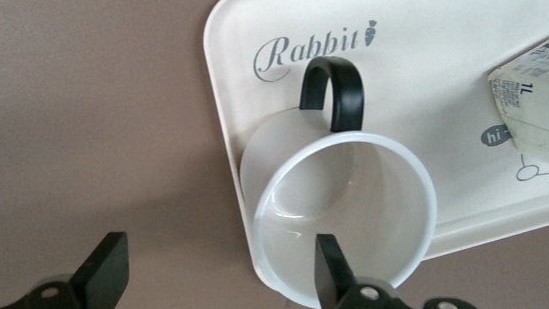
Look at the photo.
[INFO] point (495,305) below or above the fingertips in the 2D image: Below
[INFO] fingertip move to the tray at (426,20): Right by 5.3 in; up by 4.6 in; forward by 4.3 in
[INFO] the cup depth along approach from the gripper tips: 4.4 in
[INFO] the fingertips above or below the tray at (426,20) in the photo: Below
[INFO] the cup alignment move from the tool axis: Right by 2.4 in; up by 0.3 in
